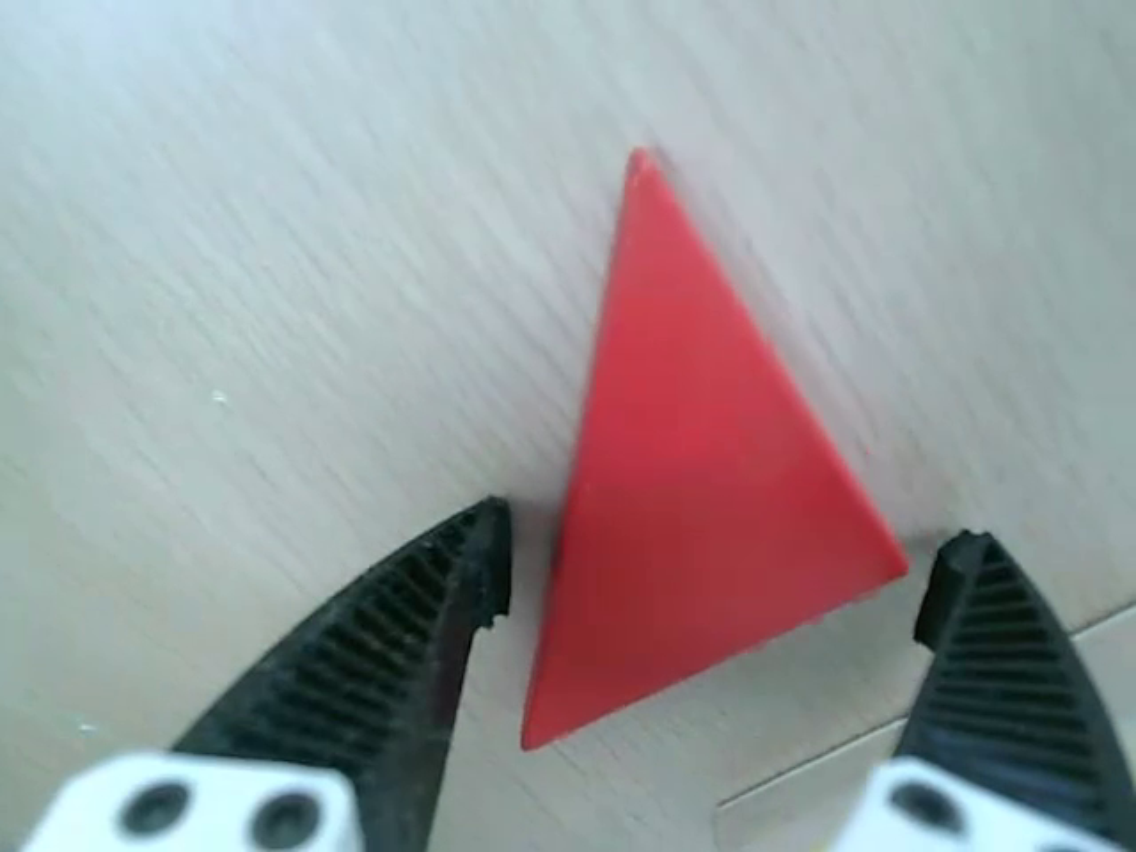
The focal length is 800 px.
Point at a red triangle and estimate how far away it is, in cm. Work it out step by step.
Pixel: (719, 528)
Opposite edges: (578, 448), (868, 503)
Apparent size = √((868 - 578)² + (503 - 448)²) = 295 px
True size ≈ 4.2 cm
Distance from the camera = focal length × true size / apparent size = 800 × 4.2 / 295 = 11.4 cm
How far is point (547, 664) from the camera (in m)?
0.128
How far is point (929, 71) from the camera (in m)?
0.090
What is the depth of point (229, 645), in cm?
13.4
